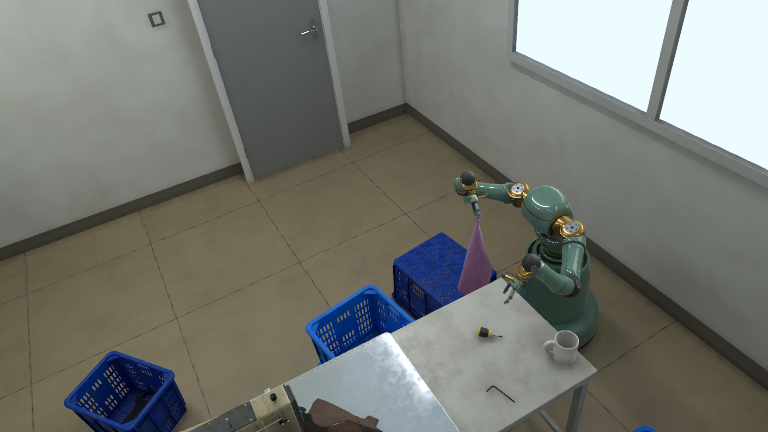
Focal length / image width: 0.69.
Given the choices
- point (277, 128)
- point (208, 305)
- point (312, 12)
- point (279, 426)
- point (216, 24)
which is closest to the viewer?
point (279, 426)

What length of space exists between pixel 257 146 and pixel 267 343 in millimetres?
1690

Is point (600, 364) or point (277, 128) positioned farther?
point (277, 128)

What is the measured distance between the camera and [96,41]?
3339 millimetres

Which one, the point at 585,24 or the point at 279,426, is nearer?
the point at 279,426

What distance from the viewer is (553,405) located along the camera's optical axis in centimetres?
250.6

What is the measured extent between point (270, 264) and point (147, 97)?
4.741 feet

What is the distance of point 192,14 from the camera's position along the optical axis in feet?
11.000

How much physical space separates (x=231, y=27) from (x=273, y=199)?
1.224m

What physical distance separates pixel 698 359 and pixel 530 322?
116.8cm

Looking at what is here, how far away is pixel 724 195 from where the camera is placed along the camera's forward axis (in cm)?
227.7

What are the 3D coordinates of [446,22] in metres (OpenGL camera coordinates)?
(0.429, 1.327, -3.675)

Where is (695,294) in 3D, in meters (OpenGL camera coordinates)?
(1.526, -0.385, -2.625)

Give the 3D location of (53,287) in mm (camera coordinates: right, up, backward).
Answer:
(-2158, -467, -3499)

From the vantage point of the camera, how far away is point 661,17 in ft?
7.275

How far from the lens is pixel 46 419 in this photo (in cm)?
273.6

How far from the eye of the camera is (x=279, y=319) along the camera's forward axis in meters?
3.086

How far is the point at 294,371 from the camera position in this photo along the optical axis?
2802mm

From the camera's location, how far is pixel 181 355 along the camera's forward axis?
116.56 inches

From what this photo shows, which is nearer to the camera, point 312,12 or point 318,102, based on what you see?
point 312,12

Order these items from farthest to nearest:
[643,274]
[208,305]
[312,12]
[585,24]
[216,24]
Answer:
[312,12], [216,24], [208,305], [643,274], [585,24]

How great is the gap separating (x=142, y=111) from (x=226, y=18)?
88.1 centimetres

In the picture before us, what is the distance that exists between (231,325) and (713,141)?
2585mm
